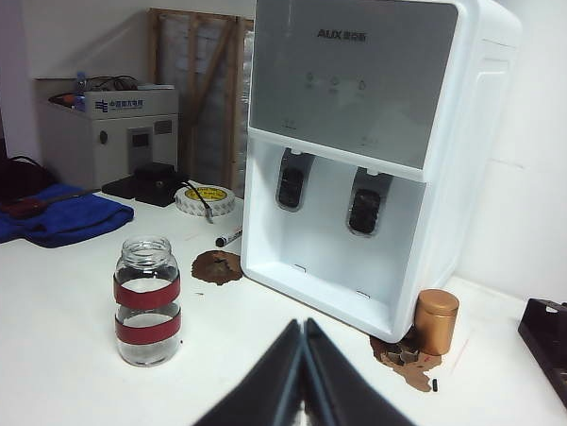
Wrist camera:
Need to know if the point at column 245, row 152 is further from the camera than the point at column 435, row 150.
Yep.

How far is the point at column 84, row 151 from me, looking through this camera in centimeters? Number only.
196.4

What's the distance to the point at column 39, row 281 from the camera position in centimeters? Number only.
58.0

